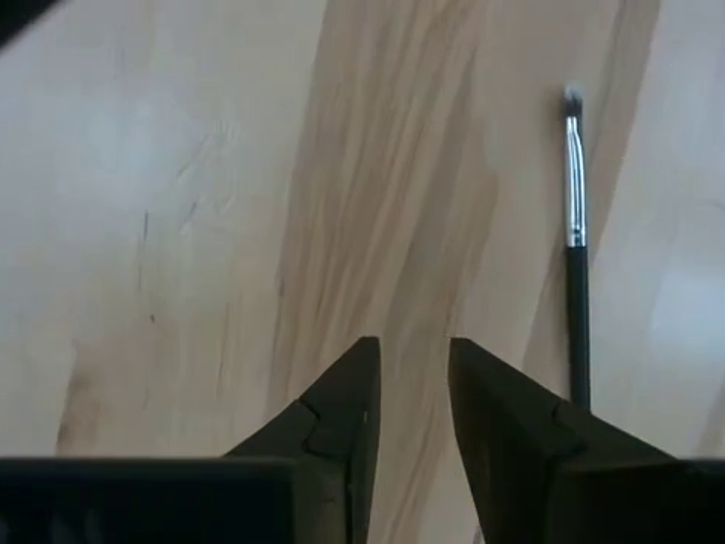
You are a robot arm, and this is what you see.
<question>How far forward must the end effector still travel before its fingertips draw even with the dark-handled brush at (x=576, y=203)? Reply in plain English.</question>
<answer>Counting only the direction the gripper points, the dark-handled brush at (x=576, y=203) is ahead of the jaw tips by 6.9 centimetres.</answer>
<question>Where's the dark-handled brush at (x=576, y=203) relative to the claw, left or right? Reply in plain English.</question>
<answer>To bring the tool in line with the dark-handled brush at (x=576, y=203), nudge it right.</answer>
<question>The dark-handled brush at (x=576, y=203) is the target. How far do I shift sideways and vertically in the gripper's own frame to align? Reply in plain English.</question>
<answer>In the gripper frame, pointing the fingers straight at the dark-handled brush at (x=576, y=203) calls for a shift of 5.9 centimetres right and 2.2 centimetres up.</answer>
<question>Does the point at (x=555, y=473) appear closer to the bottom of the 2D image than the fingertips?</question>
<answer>Yes.</answer>
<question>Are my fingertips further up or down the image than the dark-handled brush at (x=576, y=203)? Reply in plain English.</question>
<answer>The fingertips are further down in the image.</answer>
